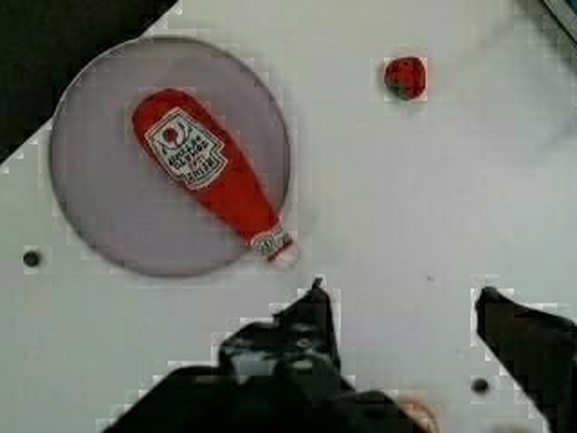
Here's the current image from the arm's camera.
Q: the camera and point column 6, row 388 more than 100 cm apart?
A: no
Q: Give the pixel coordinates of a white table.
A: column 449, row 197
